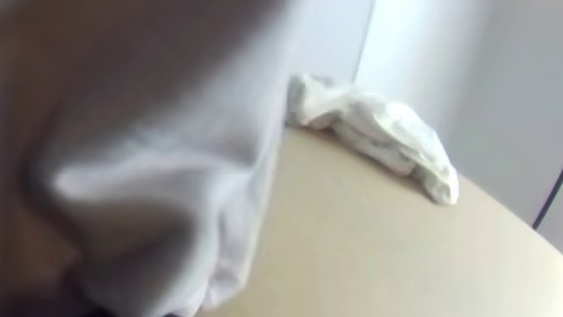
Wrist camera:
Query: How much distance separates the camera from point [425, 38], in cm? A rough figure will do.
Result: From the lens, point [425, 38] is about 127 centimetres away.
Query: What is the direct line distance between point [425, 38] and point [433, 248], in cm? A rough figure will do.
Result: The Euclidean distance from point [425, 38] to point [433, 248] measures 99 centimetres.
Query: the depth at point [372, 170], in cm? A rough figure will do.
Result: Point [372, 170] has a depth from the camera of 55 centimetres.
